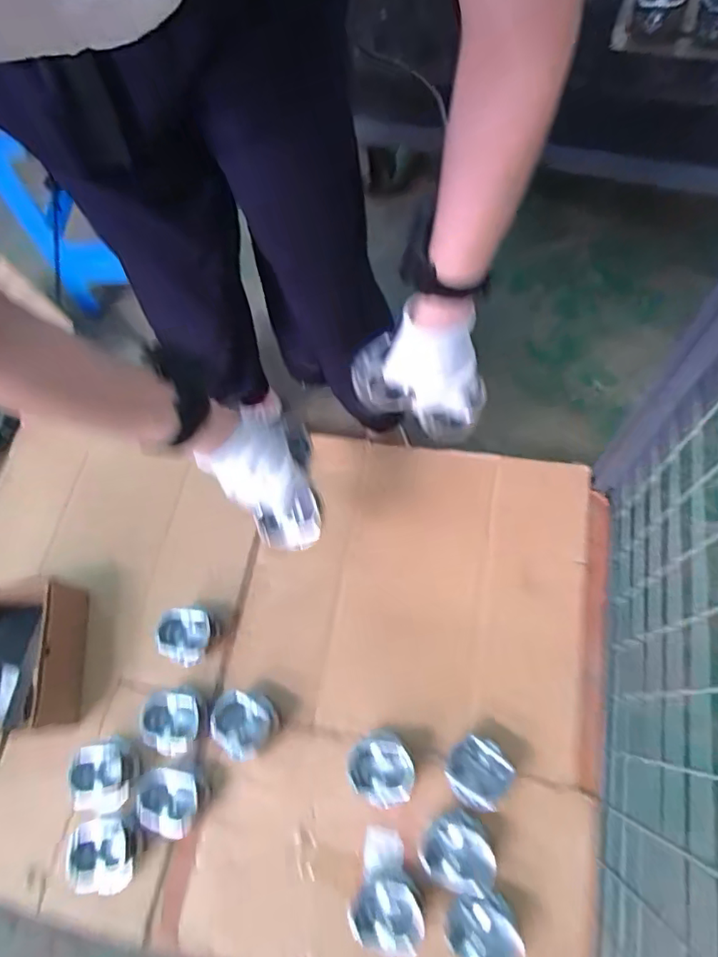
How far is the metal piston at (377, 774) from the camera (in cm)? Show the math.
Edge pixels: (381, 729), (381, 808)
Real size: about 9.9 cm
Apparent size = 808 - 729 = 79 px
Focal length: about 550 px
Distance = focal length * real size / apparent size = 550 * 9.9 / 79 = 68.9 cm
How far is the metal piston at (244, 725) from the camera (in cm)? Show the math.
Edge pixels: (244, 691), (244, 761)
Real size: about 9.1 cm
Apparent size = 761 - 691 = 70 px
Distance = focal length * real size / apparent size = 550 * 9.1 / 70 = 71.5 cm
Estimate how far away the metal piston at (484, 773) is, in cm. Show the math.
Edge pixels: (449, 752), (507, 792)
Real size: about 8.5 cm
Apparent size = sqrt((507 - 449)^2 + (792 - 752)^2) = 70 px
Distance = focal length * real size / apparent size = 550 * 8.5 / 70 = 66.8 cm
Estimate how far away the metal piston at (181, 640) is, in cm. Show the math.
Edge pixels: (185, 606), (185, 668)
Real size: about 8.6 cm
Apparent size = 668 - 606 = 62 px
Distance = focal length * real size / apparent size = 550 * 8.6 / 62 = 76.3 cm
